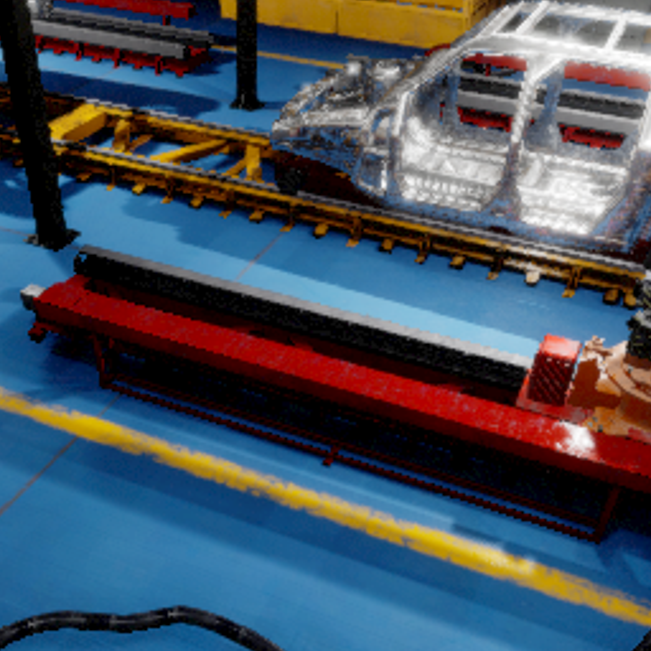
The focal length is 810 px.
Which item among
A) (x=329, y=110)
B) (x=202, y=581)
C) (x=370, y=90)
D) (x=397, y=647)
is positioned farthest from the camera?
(x=370, y=90)

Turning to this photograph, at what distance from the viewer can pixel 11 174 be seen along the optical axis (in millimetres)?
8523

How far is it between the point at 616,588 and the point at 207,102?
805cm

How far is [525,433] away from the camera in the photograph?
14.7 ft

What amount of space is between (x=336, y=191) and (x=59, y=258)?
2566 millimetres

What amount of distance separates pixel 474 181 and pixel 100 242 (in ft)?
11.2

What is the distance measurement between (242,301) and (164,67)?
6.31 m

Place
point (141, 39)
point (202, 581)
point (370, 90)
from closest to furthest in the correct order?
1. point (202, 581)
2. point (370, 90)
3. point (141, 39)

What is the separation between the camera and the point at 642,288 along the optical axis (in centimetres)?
482

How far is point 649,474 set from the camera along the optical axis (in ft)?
14.0

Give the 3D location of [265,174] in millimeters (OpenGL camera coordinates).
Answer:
(-643, 1528, -8793)

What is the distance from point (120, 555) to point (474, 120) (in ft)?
24.4

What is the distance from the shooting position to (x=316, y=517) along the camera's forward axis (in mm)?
4691

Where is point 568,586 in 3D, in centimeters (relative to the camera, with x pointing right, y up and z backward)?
(133, -144, -436)

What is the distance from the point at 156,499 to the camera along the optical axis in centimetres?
475

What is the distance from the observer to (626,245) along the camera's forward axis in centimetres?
652

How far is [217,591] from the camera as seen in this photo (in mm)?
4196

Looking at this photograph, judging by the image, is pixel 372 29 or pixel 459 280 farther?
pixel 372 29

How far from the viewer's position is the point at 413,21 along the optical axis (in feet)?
42.1

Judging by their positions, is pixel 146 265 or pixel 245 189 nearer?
pixel 146 265

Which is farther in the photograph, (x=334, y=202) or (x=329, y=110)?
(x=334, y=202)

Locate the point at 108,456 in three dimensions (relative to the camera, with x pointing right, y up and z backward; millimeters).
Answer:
(-1383, -847, -5043)

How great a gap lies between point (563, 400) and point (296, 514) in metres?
1.78
